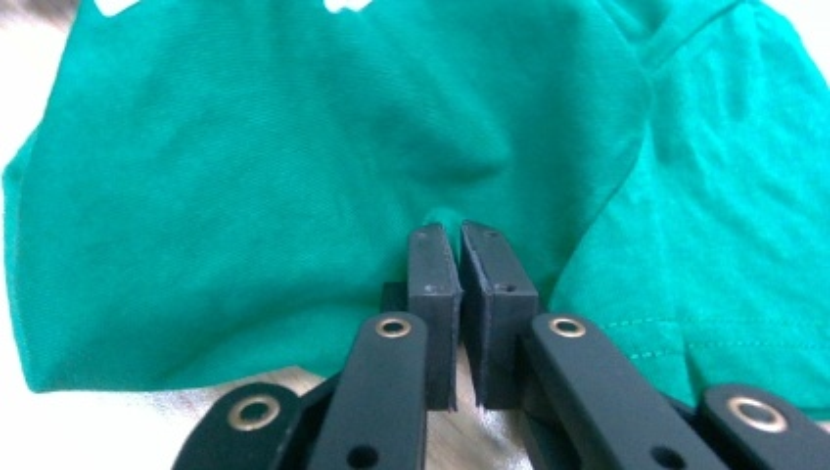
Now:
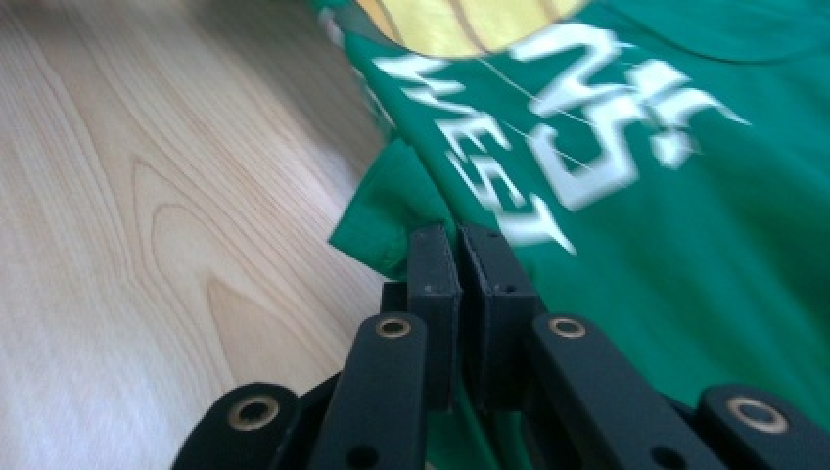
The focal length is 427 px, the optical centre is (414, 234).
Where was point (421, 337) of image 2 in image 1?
on the gripper
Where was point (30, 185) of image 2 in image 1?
out of view
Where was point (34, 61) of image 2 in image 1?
out of view
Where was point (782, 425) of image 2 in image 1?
on the gripper
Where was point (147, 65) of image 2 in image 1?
out of view
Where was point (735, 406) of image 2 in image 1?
on the gripper
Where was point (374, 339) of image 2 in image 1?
on the gripper
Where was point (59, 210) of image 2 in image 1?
out of view
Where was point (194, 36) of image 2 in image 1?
out of view
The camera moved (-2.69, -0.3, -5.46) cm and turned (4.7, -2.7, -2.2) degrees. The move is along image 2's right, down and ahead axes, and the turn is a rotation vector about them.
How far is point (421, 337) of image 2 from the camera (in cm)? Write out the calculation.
In image 1: it moves with the camera, so can't triangulate
Depth ≈ 6.7 cm
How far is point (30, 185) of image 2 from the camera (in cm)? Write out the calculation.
In image 1: out of view, so can't triangulate
Depth ≈ 21.0 cm
